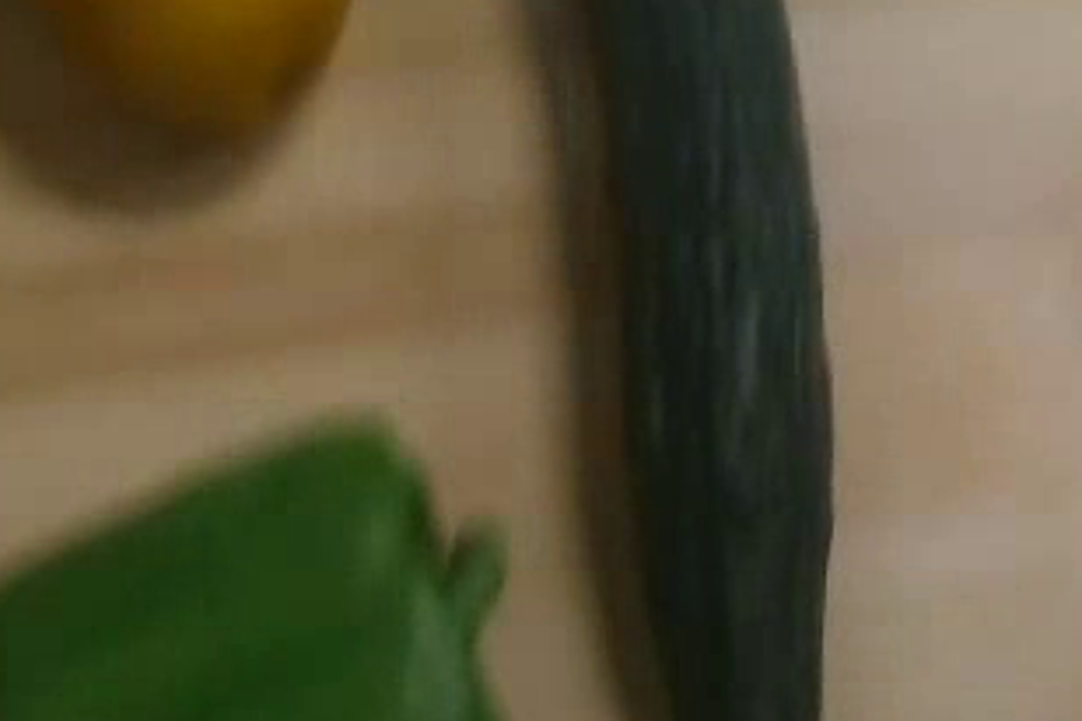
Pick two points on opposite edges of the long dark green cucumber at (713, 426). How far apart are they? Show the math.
Real size ≈ 3.2 cm
Opposite edges: (632, 437), (826, 413)
Apparent size = √((826 - 632)² + (437 - 413)²) = 195 px
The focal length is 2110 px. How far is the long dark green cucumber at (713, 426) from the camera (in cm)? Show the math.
Depth = focal length × real size / apparent size = 2110 × 3.2 / 195 = 34.6 cm
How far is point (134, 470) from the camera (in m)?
0.355
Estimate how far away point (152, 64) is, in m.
0.326
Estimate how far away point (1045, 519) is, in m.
0.364
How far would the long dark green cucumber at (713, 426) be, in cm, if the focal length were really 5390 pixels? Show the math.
Depth = focal length × real size / apparent size = 5390 × 3.2 / 195 = 88.5 cm
